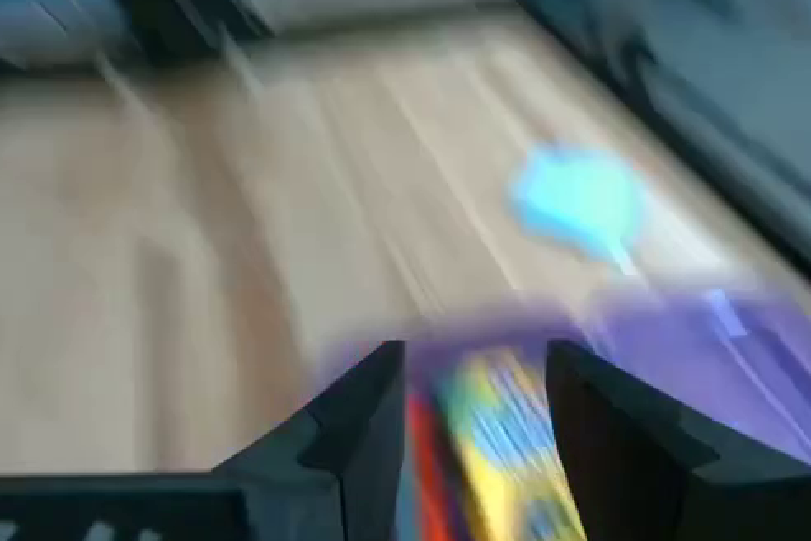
**Give the vertical distance between the gripper's pointing direction and the orange-red pen at x=431, y=465 in the hand-mounted camera view.**
down: 13.1 centimetres

**The orange-red pen at x=431, y=465 sits on which side of the fingers, left or right?**
left

**How far must the end effector move forward until its tips are level with the orange-red pen at x=431, y=465?**
12.0 centimetres

**Project the fingertip-to-yellow crayon box at x=508, y=439 vector onto the approach axis: how long is it?**
13.3 centimetres

**The yellow crayon box at x=508, y=439: lateral and vertical shift needed to align the TCP?**
right: 2.8 centimetres, down: 12.5 centimetres

